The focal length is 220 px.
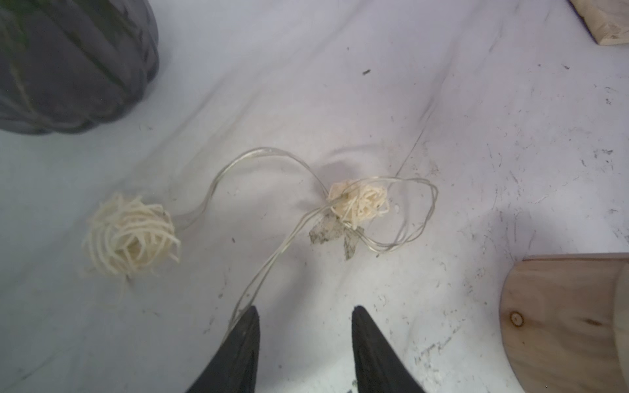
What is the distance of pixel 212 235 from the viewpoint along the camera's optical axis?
0.12 m

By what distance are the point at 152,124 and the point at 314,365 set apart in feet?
0.51

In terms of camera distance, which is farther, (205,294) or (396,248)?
(396,248)

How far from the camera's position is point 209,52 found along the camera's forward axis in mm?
149

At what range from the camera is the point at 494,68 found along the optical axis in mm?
203

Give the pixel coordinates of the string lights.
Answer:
(360, 204)

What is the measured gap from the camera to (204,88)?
0.14m

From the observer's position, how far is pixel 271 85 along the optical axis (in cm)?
15.2

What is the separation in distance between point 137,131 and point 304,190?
101 millimetres

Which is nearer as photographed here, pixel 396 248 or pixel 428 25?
pixel 396 248

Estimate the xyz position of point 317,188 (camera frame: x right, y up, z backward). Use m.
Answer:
(0.005, 0.003, -0.139)

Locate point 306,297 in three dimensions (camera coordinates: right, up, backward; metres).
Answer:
(-0.002, -0.054, -0.121)

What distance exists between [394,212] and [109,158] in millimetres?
169

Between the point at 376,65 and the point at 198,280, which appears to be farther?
the point at 376,65

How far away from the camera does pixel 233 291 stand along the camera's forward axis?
4.53 inches

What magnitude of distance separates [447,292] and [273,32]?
0.674ft

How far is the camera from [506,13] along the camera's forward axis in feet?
0.75

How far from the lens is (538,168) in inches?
7.12
